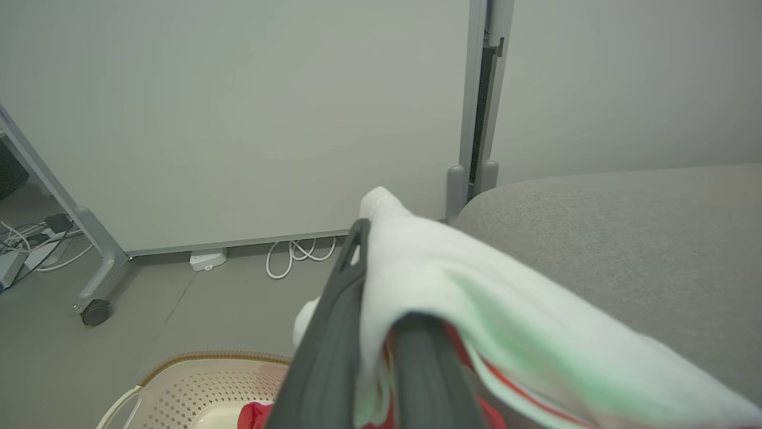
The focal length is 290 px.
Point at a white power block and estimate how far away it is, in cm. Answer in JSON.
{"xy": [210, 258], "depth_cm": 82.6}
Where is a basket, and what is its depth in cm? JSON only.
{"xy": [194, 392], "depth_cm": 49.1}
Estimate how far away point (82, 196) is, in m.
0.69
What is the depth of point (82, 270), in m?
0.88
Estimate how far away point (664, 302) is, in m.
0.23
